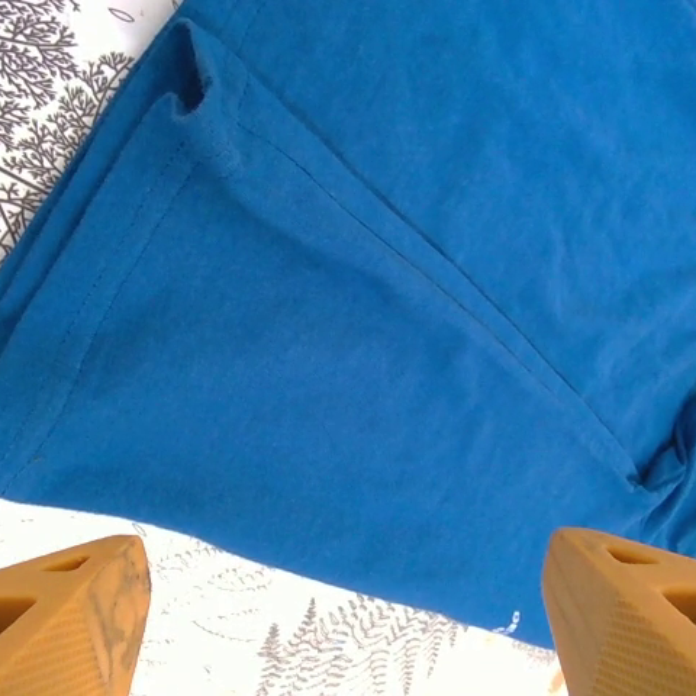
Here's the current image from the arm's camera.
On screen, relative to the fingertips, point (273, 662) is lower.
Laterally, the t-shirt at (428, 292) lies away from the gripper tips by 3 cm to the right.
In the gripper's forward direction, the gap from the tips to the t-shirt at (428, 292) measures 13 cm.
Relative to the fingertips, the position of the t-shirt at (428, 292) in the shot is higher.
